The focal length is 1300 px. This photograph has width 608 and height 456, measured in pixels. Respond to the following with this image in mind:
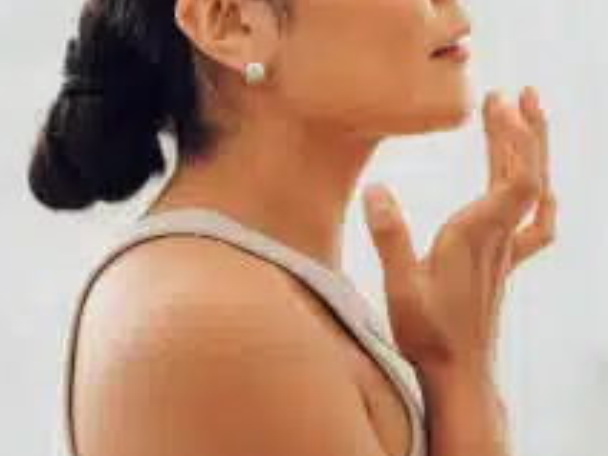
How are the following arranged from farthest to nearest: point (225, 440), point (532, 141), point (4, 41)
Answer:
1. point (4, 41)
2. point (532, 141)
3. point (225, 440)

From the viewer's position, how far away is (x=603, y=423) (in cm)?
155

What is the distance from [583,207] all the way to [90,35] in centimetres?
90

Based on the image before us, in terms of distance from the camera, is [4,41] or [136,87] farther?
[4,41]

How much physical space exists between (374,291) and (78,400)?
0.82 meters

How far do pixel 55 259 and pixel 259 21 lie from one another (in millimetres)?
749

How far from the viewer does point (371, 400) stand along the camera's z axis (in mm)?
708

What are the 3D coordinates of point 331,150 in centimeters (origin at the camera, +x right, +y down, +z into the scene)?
(2, -5, 77)

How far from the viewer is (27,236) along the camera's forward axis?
140 centimetres

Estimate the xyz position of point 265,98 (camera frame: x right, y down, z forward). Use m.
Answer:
(-0.02, -0.07, 0.75)

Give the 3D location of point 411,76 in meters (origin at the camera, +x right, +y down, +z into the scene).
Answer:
(0.06, -0.09, 0.74)

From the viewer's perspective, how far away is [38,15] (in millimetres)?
1391

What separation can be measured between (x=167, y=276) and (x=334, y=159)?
0.52ft

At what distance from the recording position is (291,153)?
761 millimetres

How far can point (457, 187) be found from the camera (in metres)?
1.52

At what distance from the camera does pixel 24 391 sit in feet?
4.64

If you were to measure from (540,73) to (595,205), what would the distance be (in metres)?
0.17

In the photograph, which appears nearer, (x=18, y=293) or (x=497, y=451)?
(x=497, y=451)

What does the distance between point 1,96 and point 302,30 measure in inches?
29.3

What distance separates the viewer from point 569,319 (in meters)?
1.56

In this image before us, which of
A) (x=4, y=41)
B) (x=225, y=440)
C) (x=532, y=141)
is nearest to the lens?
(x=225, y=440)

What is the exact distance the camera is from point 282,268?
714 mm

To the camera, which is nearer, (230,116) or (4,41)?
(230,116)
